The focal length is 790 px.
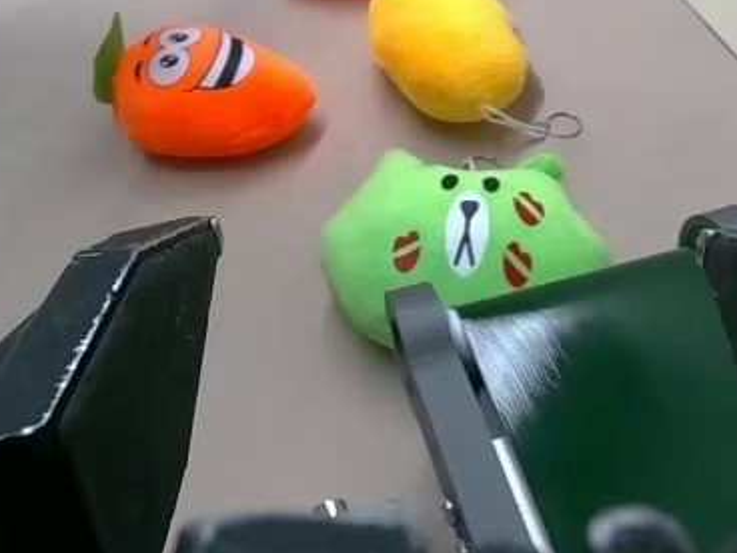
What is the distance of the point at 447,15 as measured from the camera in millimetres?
350

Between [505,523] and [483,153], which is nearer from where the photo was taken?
[505,523]

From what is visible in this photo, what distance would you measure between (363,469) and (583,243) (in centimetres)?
10.5

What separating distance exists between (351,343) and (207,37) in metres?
0.157

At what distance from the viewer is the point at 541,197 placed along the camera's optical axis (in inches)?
10.93

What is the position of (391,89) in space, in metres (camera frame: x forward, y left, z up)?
(0.388, -0.012, 0.093)

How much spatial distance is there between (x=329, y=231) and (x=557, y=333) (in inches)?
4.24

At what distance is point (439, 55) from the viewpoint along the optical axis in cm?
34.1

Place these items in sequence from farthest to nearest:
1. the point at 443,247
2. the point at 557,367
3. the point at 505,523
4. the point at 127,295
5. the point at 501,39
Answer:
the point at 501,39 → the point at 443,247 → the point at 557,367 → the point at 505,523 → the point at 127,295

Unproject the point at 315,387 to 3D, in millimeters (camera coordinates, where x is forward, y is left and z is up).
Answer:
(287, 18, -39)

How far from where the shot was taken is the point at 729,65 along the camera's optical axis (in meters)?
0.380

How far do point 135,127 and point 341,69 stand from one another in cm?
11.0

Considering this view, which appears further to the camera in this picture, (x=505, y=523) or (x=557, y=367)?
(x=557, y=367)

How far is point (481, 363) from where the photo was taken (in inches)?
8.28

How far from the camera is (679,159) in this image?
0.341 metres

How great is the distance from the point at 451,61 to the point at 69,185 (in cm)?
18.1

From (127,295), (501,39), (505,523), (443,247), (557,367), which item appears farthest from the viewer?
(501,39)

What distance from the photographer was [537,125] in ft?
1.187

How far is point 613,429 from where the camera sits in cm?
19.4

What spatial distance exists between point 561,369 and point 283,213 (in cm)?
16.7

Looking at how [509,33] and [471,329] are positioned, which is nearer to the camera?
[471,329]

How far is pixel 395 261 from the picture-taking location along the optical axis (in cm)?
26.9

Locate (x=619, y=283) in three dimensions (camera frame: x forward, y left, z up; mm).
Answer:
(226, -72, -2)
